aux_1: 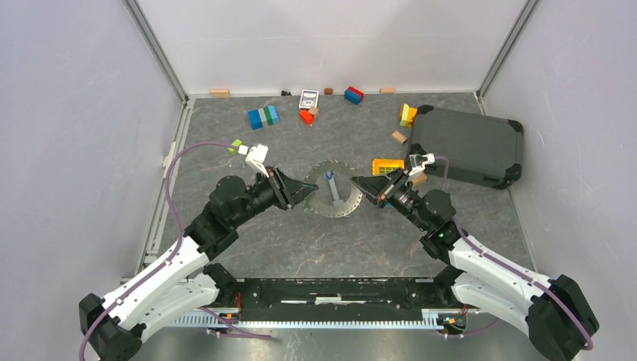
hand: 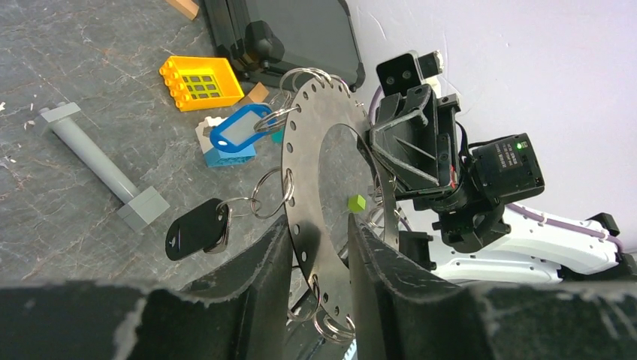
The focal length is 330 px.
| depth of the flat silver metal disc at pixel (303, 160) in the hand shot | 0.141 m |
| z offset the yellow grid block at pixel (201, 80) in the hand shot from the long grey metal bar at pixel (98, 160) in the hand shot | 0.138 m |
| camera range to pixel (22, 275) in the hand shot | 0.261 m |
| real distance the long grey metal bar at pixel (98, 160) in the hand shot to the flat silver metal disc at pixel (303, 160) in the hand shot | 0.273 m |
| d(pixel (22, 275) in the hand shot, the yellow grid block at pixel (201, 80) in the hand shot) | 0.298 m |
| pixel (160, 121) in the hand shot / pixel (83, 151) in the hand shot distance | 0.111 m |
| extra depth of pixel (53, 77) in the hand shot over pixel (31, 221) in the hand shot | 0.053 m |
